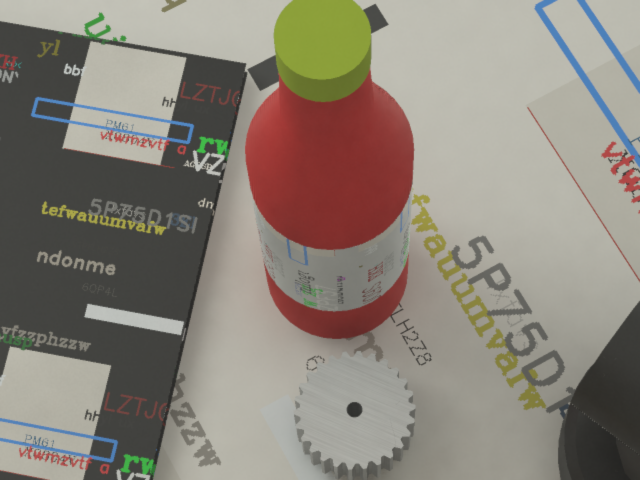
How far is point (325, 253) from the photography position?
673mm

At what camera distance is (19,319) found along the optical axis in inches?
30.47

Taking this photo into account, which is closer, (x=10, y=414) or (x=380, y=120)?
(x=380, y=120)

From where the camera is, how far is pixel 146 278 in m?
0.78

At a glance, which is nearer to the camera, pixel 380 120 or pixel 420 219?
pixel 380 120

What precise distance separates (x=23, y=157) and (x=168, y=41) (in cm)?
8.5

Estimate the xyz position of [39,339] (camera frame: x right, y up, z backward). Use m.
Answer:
(-0.116, -0.041, -0.771)

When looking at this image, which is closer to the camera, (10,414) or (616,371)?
(616,371)

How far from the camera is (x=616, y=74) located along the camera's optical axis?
814mm

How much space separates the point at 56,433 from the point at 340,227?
179 millimetres

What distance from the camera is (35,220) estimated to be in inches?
31.03

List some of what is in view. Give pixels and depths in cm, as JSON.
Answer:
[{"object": "bottle", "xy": [331, 176], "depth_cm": 62.6}]

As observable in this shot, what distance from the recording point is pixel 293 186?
63.5cm

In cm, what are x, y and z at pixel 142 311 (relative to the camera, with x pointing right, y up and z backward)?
(-7.4, -3.0, -77.3)

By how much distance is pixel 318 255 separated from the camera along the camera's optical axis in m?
0.68

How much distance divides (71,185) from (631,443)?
0.912 feet

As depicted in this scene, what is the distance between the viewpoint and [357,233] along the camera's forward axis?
65.7cm

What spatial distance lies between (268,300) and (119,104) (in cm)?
10.9
